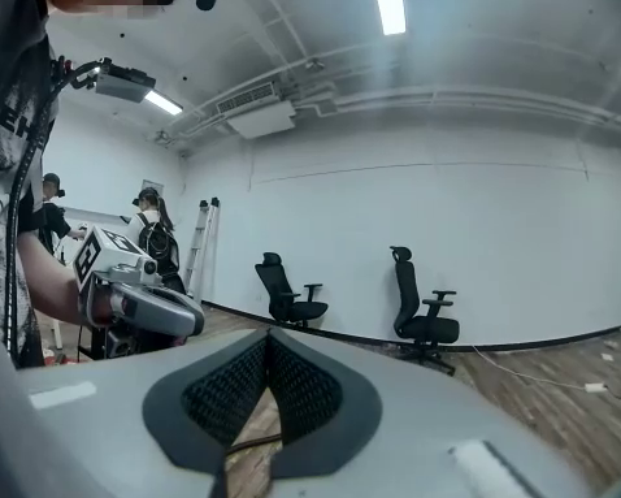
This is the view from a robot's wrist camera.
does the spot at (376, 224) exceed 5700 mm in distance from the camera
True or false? False.
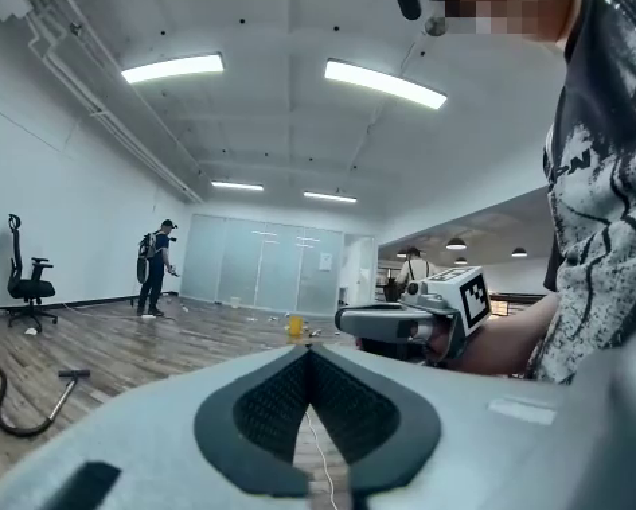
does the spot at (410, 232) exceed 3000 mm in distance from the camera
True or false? True.
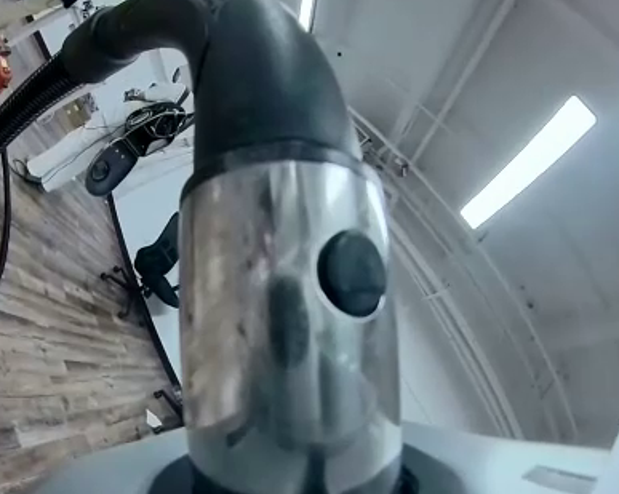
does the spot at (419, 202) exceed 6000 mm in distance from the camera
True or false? False.
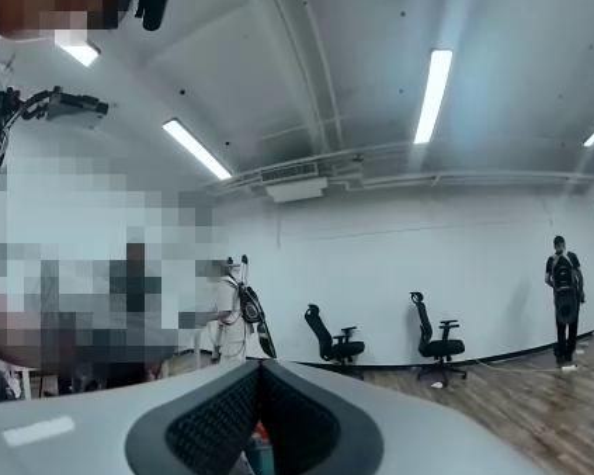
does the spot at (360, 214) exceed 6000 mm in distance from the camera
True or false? False.
